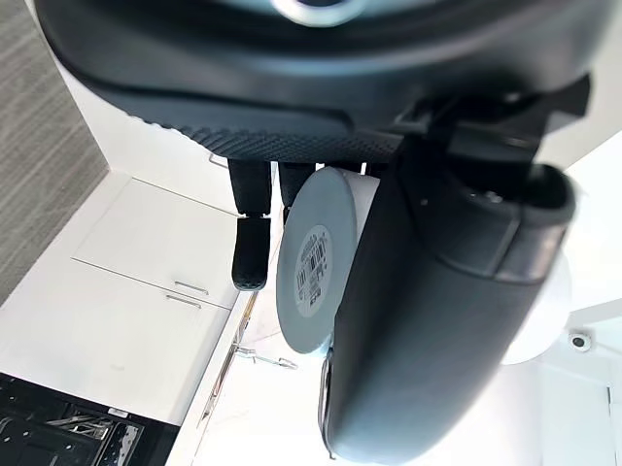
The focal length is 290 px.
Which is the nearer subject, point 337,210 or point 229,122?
point 229,122

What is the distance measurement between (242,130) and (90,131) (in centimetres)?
144.3

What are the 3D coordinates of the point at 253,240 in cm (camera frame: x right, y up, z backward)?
(-3.6, 0.3, -14.7)

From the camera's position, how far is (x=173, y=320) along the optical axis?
3.593 feet

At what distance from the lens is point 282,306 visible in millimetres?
120

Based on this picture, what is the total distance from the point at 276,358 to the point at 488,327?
1761 mm

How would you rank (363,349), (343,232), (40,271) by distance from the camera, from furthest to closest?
1. (40,271)
2. (343,232)
3. (363,349)

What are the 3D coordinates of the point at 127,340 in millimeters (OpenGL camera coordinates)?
(-703, -335, -1035)

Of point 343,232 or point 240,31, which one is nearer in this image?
point 240,31

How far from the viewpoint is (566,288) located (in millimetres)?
99

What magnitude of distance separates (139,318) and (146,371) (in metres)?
0.188

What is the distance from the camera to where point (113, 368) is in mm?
994

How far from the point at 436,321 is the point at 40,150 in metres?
1.349

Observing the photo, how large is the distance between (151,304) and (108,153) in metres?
0.709

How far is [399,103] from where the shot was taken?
47mm

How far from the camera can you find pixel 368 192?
3.38 inches

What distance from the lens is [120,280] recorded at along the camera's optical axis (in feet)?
3.599

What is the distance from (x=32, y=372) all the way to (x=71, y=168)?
0.729 metres

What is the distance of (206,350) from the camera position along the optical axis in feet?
3.566

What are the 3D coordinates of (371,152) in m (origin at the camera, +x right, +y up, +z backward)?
(0.014, 0.029, -0.089)

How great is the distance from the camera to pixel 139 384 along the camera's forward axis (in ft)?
3.272

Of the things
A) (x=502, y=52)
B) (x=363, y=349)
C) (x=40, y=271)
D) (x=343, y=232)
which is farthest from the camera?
(x=40, y=271)

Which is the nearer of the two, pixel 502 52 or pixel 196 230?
pixel 502 52
